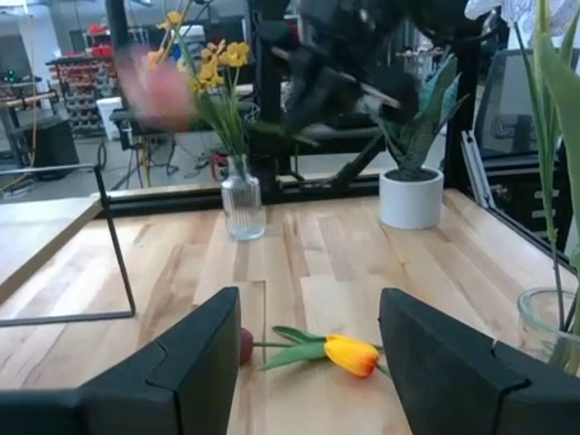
[request] In a Ken Burns effect going from the yellow tulip at (353,355) to the maroon tulip at (249,345), does the view drift left or right?
A: right B: left
[reply] B: left
[request] To slide the maroon tulip at (249,345) away from the yellow tulip at (353,355), which way should I push it, left or right, from the camera's view?
A: left B: right
[reply] A: left
